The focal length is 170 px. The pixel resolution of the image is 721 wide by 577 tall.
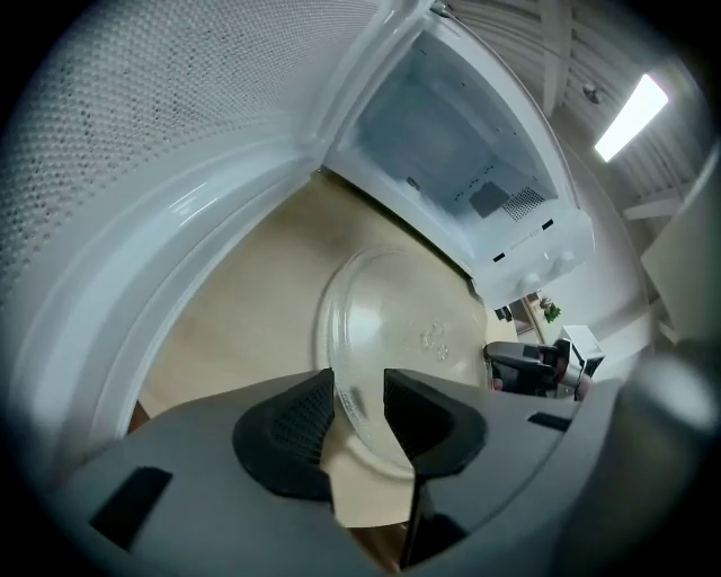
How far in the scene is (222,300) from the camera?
0.09 m

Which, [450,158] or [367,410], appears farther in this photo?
[450,158]

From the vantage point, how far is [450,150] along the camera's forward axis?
0.31m

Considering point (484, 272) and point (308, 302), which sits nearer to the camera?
point (308, 302)

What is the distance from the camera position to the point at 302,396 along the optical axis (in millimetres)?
66

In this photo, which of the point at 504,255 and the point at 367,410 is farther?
the point at 504,255

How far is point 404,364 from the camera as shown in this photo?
0.475 ft

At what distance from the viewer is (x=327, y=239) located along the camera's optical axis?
0.17 m

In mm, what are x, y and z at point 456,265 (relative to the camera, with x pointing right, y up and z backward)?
(207, 54, -338)

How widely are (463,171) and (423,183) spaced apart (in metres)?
0.12

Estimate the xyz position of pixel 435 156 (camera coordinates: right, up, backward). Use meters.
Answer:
(0.179, 0.323, -0.328)

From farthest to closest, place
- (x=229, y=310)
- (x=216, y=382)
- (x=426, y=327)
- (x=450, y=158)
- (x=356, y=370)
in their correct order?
(x=450, y=158), (x=426, y=327), (x=356, y=370), (x=229, y=310), (x=216, y=382)

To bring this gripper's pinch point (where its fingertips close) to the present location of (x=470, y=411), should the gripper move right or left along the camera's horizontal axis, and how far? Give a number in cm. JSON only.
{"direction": "right", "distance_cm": 3.1}

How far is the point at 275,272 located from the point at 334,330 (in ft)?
0.21

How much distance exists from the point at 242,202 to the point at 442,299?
0.816 ft

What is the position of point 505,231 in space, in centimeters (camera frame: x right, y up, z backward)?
(25.4, 10.4, -23.8)

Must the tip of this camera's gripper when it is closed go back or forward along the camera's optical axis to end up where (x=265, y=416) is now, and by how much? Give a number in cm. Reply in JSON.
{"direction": "back", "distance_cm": 6.3}

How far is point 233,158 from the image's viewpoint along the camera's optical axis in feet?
0.22

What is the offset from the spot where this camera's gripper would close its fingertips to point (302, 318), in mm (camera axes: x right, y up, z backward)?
(-50, 33, -9)

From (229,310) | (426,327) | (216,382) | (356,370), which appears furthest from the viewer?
(426,327)

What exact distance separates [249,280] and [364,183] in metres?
0.19

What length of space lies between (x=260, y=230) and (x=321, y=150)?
11.5cm

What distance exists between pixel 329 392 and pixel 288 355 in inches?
1.38

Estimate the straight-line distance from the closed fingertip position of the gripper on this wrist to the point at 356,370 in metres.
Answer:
0.02

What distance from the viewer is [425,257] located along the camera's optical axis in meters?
0.27

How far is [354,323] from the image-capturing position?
14.0 cm

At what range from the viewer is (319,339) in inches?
4.66
